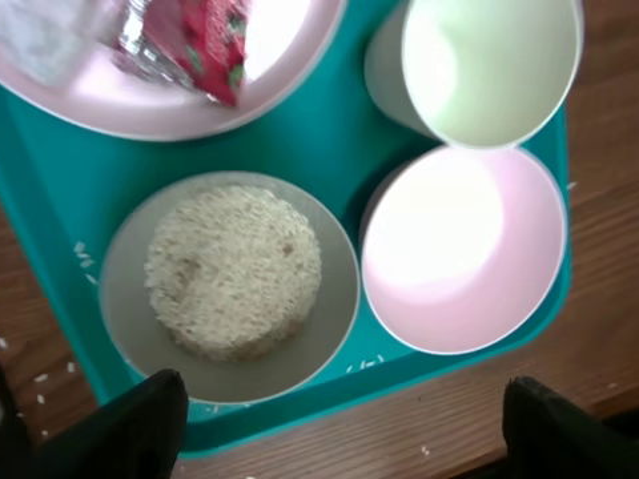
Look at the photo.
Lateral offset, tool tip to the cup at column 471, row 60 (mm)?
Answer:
Right 66 mm.
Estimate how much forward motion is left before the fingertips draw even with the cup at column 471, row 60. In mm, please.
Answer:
About 176 mm.
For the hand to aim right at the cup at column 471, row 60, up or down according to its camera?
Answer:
Up.
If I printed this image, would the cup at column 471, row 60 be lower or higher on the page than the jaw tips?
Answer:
Higher.
